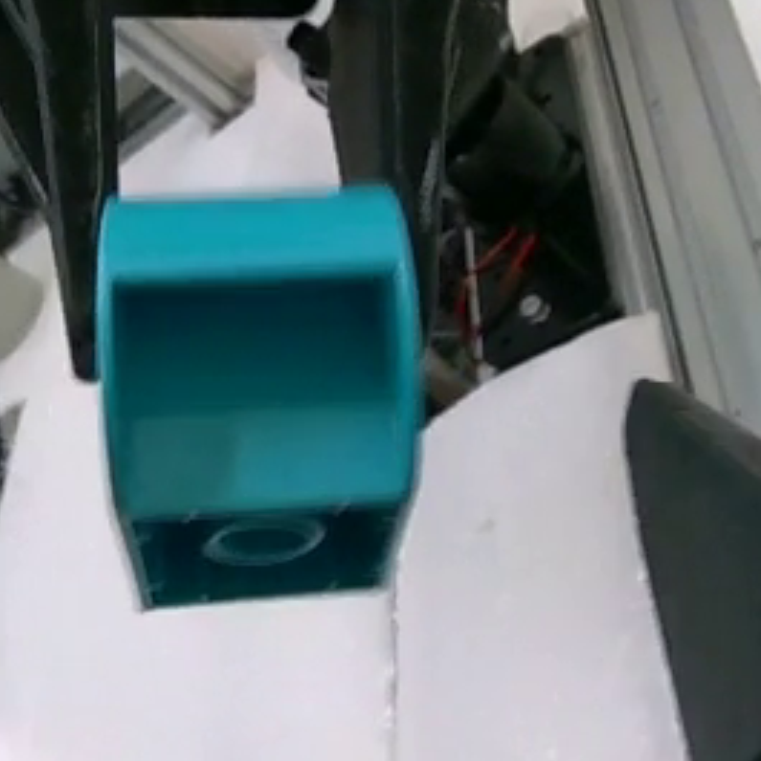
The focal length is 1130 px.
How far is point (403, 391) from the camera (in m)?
0.116
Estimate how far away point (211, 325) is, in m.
0.114
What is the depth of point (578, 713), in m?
0.395
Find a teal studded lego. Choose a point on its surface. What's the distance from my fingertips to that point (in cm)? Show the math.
Where the fingertips would meet: pixel (308, 404), depth ≈ 14.9 cm
Teal studded lego: pixel (259, 351), depth ≈ 11.5 cm
Forward = object depth - fingertip depth = 11.5 - 14.9 = -3.4 cm
Right of the fingertips ≈ -0.4 cm
Down from the fingertips ≈ -1.0 cm
Total distance = √(forward² + right² + down²) = √((-3.4)² + (-0.4)² + (-1.0)²) = 3.6 cm
